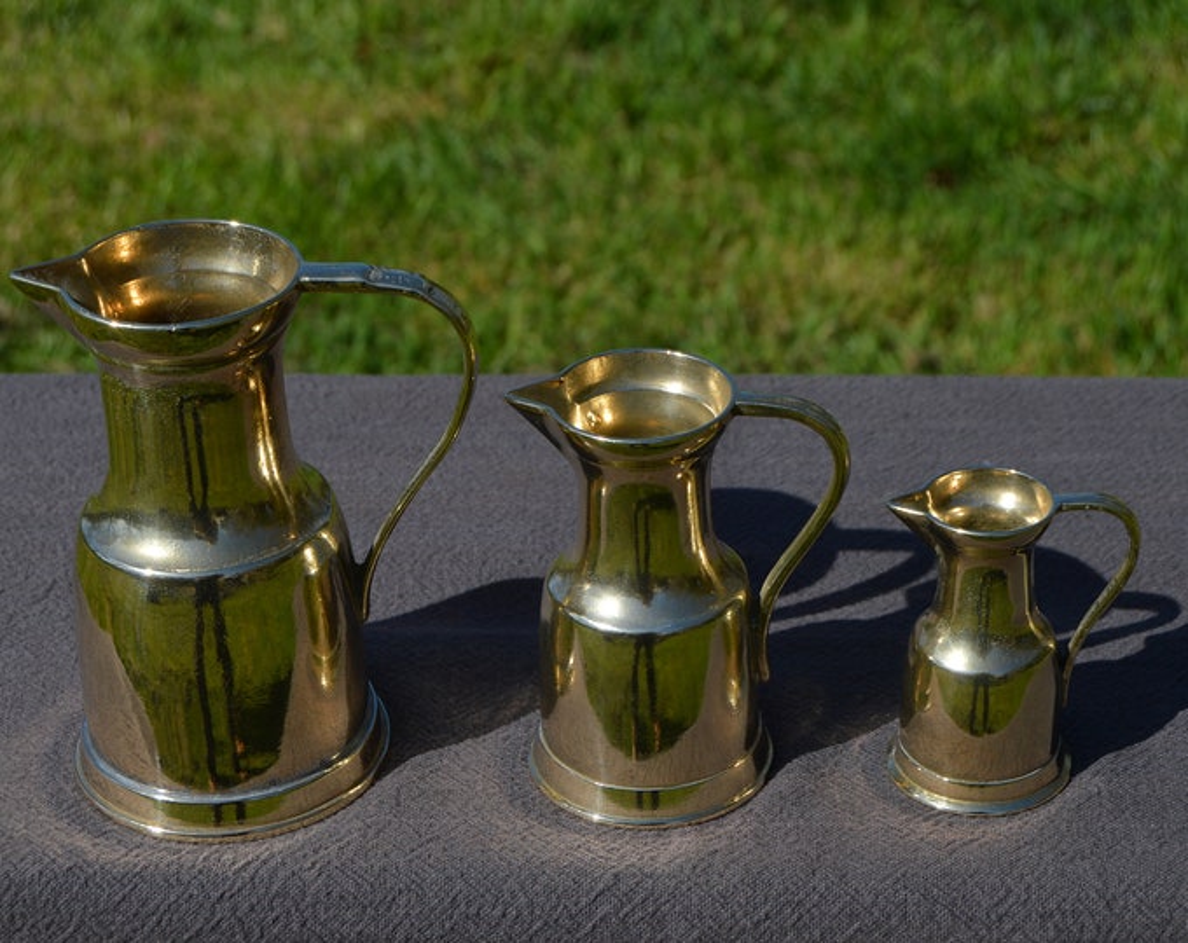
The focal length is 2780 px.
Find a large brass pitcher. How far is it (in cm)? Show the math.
Pixel: (217, 540)
Edges: (196, 220), (238, 833)
Apparent span = √((238 − 196)² + (833 − 220)²) = 614 px
Actual span ≈ 19.1 cm
Distance from the camera = focal length × actual span / apparent span = 2780 × 19.1 / 614 = 86.5 cm
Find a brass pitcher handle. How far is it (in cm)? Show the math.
Pixel: (470, 374)
Edges: (366, 619), (393, 269)
Apparent span = √((393 − 366)² + (619 − 269)²) = 351 px
Actual span ≈ 10.7 cm
Distance from the camera = focal length × actual span / apparent span = 2780 × 10.7 / 351 = 84.7 cm
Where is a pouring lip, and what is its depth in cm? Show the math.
Pixel: (156, 227)
Edges: (16, 283), (303, 266)
Apparent span = √((303 − 16)² + (283 − 266)²) = 288 px
Actual span ≈ 8.7 cm
Distance from the camera = focal length × actual span / apparent span = 2780 × 8.7 / 288 = 84.0 cm
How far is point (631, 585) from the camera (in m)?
0.855
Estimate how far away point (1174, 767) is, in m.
0.904
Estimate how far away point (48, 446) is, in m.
1.116
